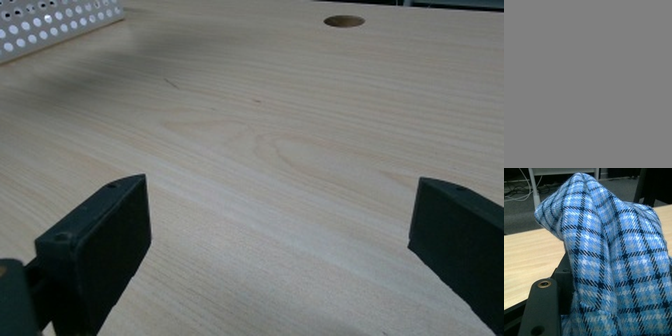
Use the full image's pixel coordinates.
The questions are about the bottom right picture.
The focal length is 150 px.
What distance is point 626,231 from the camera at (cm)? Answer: Close to 6.4 cm.
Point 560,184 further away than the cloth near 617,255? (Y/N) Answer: Y
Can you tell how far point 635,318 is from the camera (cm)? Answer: Maybe 6.0 cm.
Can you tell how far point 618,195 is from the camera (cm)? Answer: Looks like 193.9 cm.
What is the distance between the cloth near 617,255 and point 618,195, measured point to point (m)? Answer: Around 2.047 m, point to point.
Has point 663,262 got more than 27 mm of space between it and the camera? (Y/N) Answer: Y
